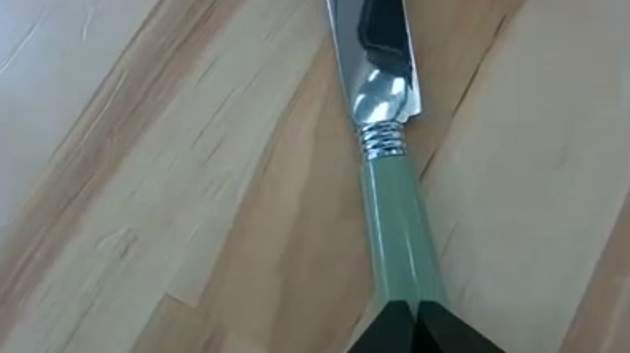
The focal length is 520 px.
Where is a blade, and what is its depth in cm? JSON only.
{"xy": [387, 31], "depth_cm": 11.8}
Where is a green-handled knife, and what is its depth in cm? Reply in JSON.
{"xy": [404, 239], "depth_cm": 11.1}
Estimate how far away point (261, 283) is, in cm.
11.5
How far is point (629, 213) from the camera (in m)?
0.114
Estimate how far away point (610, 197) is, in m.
0.115
